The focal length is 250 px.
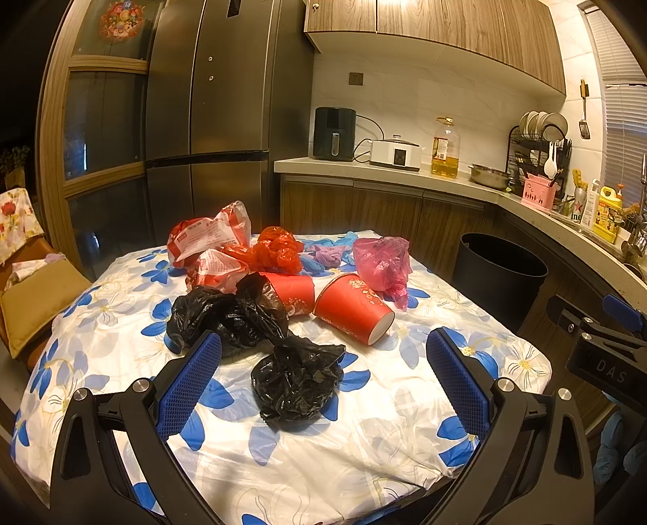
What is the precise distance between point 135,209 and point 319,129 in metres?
1.105

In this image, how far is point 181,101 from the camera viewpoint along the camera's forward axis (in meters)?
0.813

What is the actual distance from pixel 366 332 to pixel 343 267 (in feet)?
0.682

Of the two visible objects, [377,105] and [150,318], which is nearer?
[150,318]

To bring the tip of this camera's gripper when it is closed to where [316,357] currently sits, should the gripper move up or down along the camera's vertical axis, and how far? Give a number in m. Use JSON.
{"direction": "down", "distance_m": 0.040}

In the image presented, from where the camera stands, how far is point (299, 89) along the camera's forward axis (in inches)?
42.97

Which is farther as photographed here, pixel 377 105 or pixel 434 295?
pixel 377 105

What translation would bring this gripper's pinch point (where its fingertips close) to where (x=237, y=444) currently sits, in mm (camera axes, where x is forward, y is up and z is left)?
(32, -117, 70)

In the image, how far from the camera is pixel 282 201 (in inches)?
42.98

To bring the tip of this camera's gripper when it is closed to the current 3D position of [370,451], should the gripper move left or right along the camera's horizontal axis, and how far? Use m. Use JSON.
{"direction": "right", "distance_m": 0.044}

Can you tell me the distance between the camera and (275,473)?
14.6 cm

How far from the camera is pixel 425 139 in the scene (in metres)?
1.303

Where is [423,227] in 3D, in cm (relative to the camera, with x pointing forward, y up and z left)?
(100.8, 16.0, -43.9)

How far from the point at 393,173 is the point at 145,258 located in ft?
2.954

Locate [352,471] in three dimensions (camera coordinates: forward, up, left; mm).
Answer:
(156, -175, -26)

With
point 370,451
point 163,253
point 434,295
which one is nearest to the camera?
point 370,451

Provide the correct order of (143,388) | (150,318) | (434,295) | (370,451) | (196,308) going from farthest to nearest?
(434,295), (150,318), (196,308), (370,451), (143,388)

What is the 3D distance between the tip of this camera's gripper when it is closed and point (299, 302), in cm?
18.6

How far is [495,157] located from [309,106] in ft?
4.075

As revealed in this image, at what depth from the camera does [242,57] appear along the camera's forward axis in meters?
0.699

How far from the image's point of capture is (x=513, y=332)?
1.348 feet

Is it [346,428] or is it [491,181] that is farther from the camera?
[491,181]

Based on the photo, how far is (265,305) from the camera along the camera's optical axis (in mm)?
276

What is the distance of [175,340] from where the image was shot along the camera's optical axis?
21.9 cm

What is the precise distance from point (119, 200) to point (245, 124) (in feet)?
2.587

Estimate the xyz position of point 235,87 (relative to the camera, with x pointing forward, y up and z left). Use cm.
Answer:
(76.5, 69.9, 34.1)

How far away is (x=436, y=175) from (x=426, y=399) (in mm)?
1189
